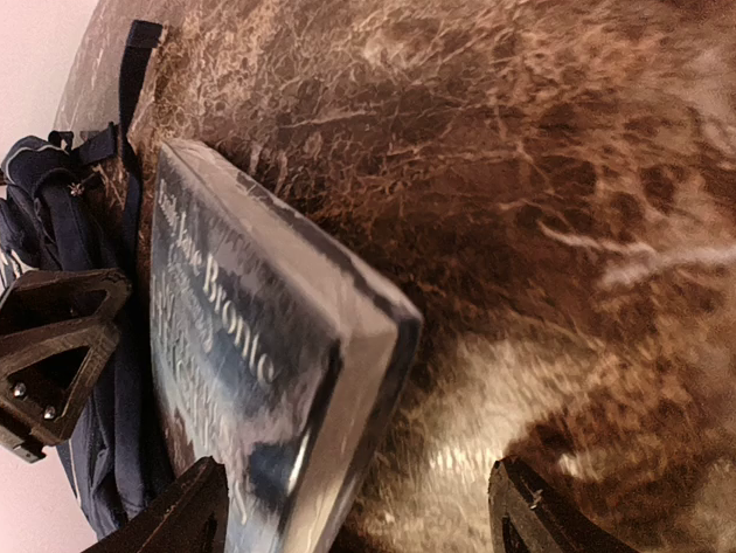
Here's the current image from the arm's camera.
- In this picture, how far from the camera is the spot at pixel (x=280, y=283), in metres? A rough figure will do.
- approximately 0.07 metres
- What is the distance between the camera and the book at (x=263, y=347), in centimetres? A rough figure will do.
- approximately 8 centimetres
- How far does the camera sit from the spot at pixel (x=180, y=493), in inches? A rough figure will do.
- approximately 3 inches
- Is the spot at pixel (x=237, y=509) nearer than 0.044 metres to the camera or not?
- nope
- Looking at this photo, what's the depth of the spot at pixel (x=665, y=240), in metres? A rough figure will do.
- approximately 0.07 metres
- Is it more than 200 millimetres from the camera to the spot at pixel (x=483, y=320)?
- nope
